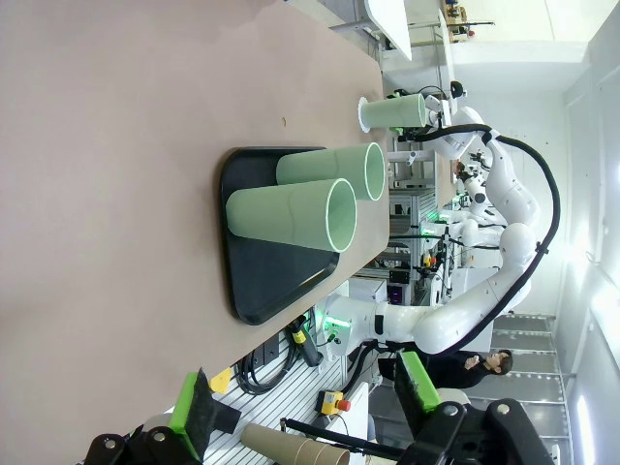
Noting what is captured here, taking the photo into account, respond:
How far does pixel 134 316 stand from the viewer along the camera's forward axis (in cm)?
34.2

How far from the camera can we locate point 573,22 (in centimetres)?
292.2

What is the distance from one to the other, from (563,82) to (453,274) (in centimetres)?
299.9

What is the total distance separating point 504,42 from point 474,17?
33.81 inches

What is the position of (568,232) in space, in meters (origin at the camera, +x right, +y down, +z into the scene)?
(3.853, -0.086, 4.295)

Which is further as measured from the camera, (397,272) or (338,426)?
(397,272)

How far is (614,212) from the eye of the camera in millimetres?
2804

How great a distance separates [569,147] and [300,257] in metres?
5.024

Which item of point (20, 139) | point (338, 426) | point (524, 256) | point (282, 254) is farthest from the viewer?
point (338, 426)

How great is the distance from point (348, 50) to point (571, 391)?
188.83 inches

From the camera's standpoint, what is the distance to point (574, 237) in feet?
13.142

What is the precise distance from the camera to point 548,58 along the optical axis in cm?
279.5

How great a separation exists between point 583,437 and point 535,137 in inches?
155.34

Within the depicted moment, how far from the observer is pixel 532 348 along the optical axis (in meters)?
4.450

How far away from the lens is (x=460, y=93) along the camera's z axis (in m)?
2.952

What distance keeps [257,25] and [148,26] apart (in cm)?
21.5

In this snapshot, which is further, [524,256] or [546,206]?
[546,206]

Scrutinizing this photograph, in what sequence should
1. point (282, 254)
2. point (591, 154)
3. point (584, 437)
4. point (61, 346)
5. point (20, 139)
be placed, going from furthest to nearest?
1. point (591, 154)
2. point (584, 437)
3. point (282, 254)
4. point (61, 346)
5. point (20, 139)

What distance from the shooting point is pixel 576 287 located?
3.936 m

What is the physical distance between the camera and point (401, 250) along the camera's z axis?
8.585 feet

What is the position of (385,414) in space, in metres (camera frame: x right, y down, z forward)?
(0.876, 2.099, 3.769)

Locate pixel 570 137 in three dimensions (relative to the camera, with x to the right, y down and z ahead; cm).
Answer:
(363.0, -141.3, 384.5)

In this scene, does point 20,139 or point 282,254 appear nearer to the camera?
point 20,139
